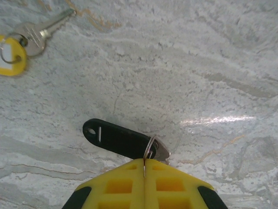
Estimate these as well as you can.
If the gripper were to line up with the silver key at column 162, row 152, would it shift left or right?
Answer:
right
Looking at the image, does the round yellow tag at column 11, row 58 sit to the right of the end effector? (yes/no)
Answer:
no
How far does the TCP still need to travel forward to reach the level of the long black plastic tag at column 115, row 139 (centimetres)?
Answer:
1.9
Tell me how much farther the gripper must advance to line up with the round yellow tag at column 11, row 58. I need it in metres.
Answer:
0.028
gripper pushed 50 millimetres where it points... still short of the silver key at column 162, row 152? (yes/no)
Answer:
no
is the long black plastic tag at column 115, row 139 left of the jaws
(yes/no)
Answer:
yes
